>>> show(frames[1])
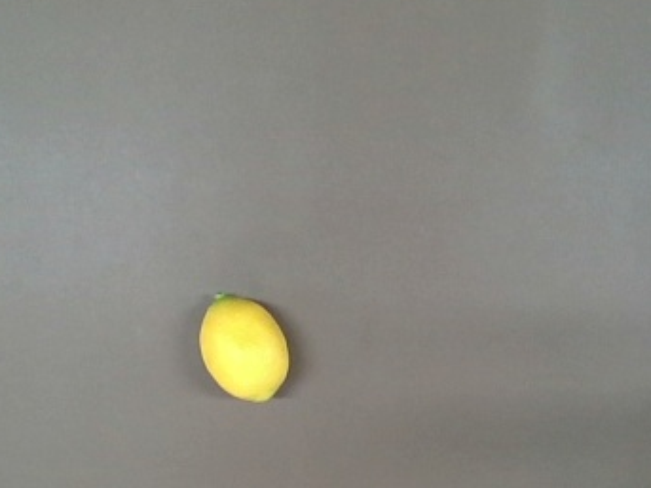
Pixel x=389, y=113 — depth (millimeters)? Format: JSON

{"estimate_mm": 629}

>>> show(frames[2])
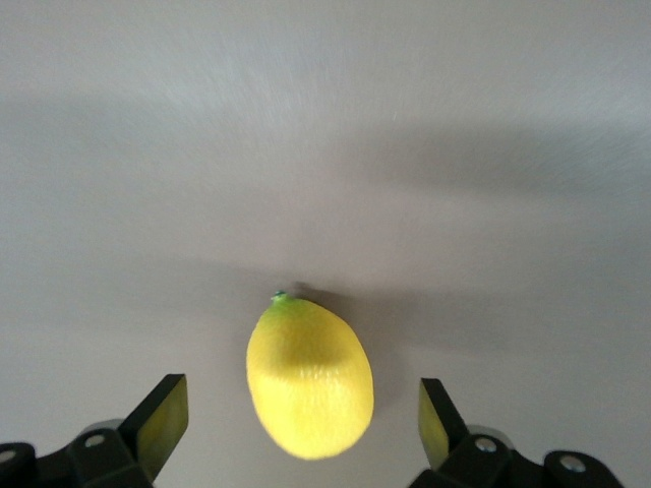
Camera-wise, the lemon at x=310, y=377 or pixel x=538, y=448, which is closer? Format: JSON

{"estimate": "lemon at x=310, y=377"}

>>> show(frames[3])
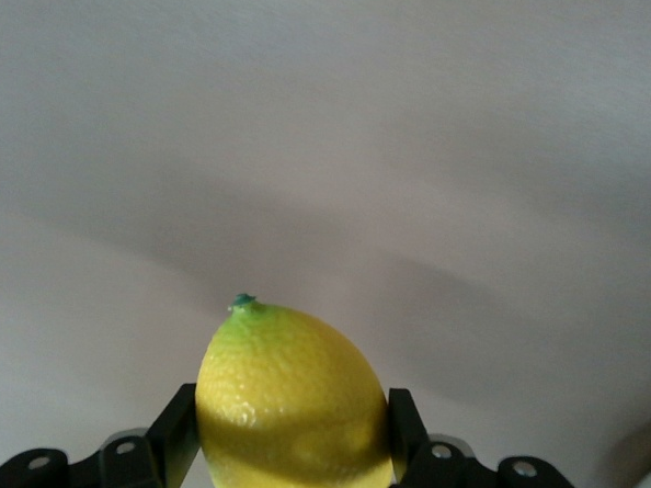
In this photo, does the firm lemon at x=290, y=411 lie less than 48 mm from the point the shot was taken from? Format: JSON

{"estimate": false}

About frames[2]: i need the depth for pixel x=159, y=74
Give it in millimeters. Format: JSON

{"estimate_mm": 189}

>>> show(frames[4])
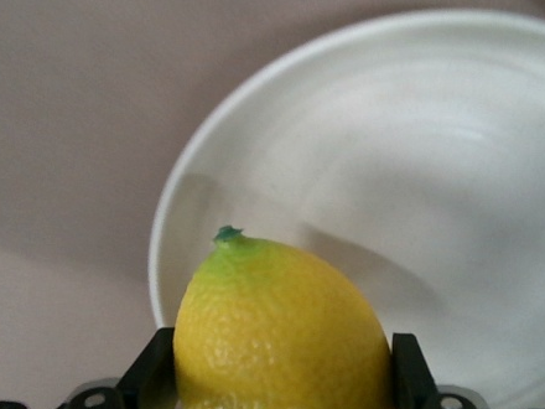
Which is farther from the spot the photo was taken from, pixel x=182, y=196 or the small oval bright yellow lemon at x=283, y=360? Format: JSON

{"estimate": "pixel x=182, y=196"}

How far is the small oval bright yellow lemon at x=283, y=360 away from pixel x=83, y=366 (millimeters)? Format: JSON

{"estimate_mm": 140}

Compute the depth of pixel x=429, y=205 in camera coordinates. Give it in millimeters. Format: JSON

{"estimate_mm": 164}

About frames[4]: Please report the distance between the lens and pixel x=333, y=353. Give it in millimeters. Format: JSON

{"estimate_mm": 121}

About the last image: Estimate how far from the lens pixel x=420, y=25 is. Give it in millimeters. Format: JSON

{"estimate_mm": 133}

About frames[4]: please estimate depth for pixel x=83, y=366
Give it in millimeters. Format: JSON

{"estimate_mm": 224}

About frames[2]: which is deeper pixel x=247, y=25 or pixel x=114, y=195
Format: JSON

{"estimate": "pixel x=114, y=195"}

